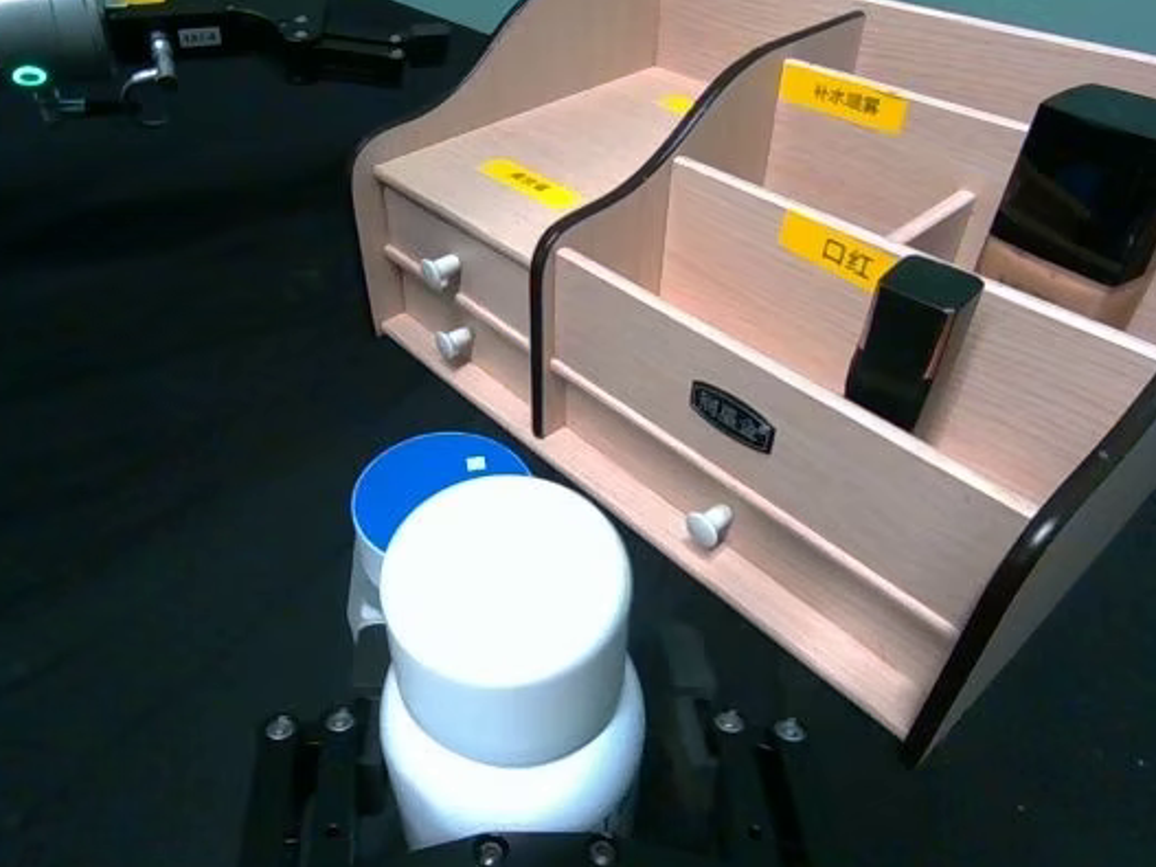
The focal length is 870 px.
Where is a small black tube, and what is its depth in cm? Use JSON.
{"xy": [909, 343], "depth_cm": 21.1}
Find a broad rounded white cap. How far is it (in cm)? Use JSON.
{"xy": [507, 628], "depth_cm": 11.3}
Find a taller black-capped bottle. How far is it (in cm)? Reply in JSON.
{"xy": [1084, 189], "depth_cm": 22.4}
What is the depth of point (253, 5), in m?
0.379
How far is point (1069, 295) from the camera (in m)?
0.238
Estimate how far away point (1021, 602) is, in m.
0.201
